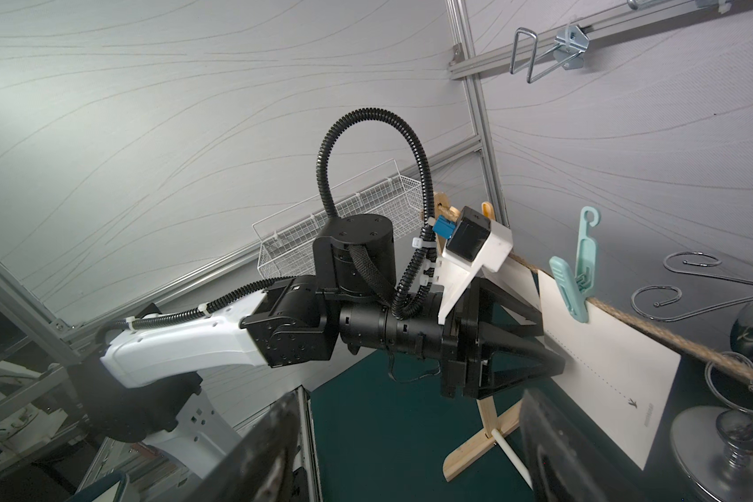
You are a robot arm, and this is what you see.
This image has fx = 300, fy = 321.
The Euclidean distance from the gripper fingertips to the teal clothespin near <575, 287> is 15.7 cm.
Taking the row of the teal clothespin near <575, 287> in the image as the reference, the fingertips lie below it.
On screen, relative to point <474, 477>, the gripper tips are higher.
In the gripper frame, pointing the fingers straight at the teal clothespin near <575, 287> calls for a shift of 11.2 cm to the right and 3.0 cm down.
